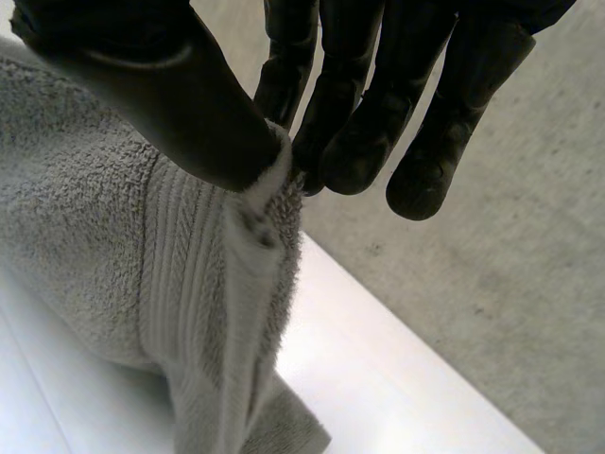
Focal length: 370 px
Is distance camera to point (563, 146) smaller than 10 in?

No

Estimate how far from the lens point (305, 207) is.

Around 30.9 in

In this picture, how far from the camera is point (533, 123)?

Around 21.9 in

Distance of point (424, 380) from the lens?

Around 22.9 in

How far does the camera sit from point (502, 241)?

Around 23.1 in

